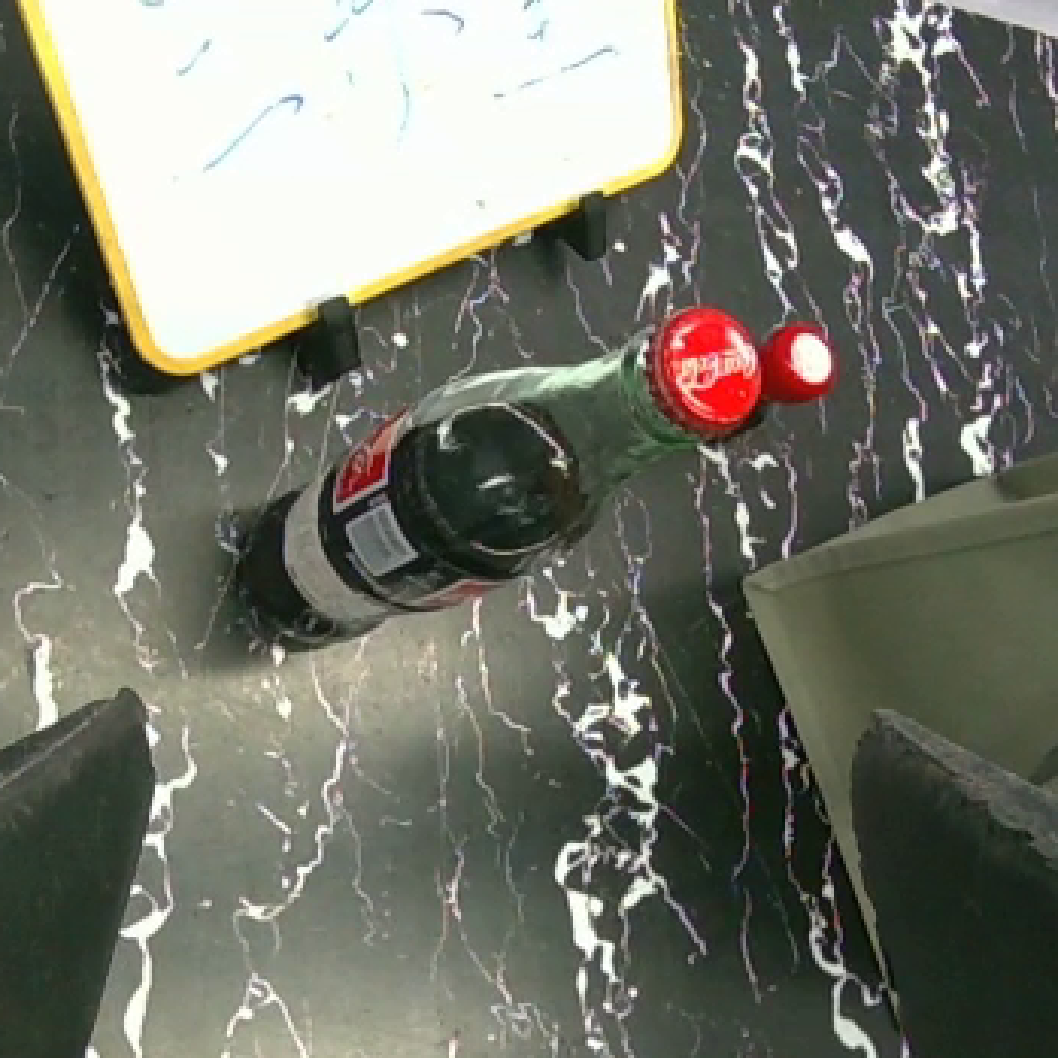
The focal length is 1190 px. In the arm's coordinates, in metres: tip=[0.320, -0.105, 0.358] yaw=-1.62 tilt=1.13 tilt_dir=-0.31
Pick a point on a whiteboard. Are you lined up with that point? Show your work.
Whiteboard: at (344, 62)
Where the gripper would land, going straight down: (78, 771)
Error right in the picture: about 0.068 m
Error up in the picture: about 0.269 m
Picture right, in the arm's axes = (cos(yaw), sin(yaw)) = (cos(-1.62), sin(-1.62)) = (-0.049, -0.999)
Picture up, in the arm's axes = (-sin(yaw), cos(yaw)) = (0.999, -0.049)
Move = error right * picture right + error up * picture up = 0.068 * (-0.049, -0.999) + 0.269 * (0.999, -0.049) = (0.265, -0.081) m
Target = tip + move = (0.320, -0.105) + (0.265, -0.081) = (0.585, -0.186) m
Length of the move = sqrt(0.265^2 + (-0.081)^2) = 0.277 m
Lined up (within 0.02 m)? 0.277 >= 0.02, so no
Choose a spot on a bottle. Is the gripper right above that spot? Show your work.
Bottle: at (492, 474)
Where the gripper would land, going straight down: (78, 771)
Error right in the picture: about 0.069 m
Error up in the picture: about 0.076 m
Picture right, in the arm's axes = (cos(yaw), sin(yaw)) = (cos(-1.62), sin(-1.62)) = (-0.049, -0.999)
Picture up, in the arm's axes = (-sin(yaw), cos(yaw)) = (0.999, -0.049)
Move = error right * picture right + error up * picture up = 0.069 * (-0.049, -0.999) + 0.076 * (0.999, -0.049) = (0.073, -0.073) m
Target = tip + move = (0.320, -0.105) + (0.073, -0.073) = (0.393, -0.178) m
Length of the move = sqrt(0.073^2 + (-0.073)^2) = 0.103 m
Lined up (within 0.02 m)? 0.103 >= 0.02, so no
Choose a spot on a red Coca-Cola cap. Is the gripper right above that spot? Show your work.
Red Coca-Cola cap: at (701, 353)
Where the gripper would land, going straight down: (78, 771)
Error right in the picture: about 0.077 m
Error up in the picture: about 0.082 m
Picture right, in the arm's axes = (cos(yaw), sin(yaw)) = (cos(-1.62), sin(-1.62)) = (-0.049, -0.999)
Picture up, in the arm's axes = (-sin(yaw), cos(yaw)) = (0.999, -0.049)
Move = error right * picture right + error up * picture up = 0.077 * (-0.049, -0.999) + 0.082 * (0.999, -0.049) = (0.078, -0.081) m
Target = tip + move = (0.320, -0.105) + (0.078, -0.081) = (0.398, -0.186) m
Length of the move = sqrt(0.078^2 + (-0.081)^2) = 0.112 m
Lined up (within 0.02 m)? 0.112 >= 0.02, so no
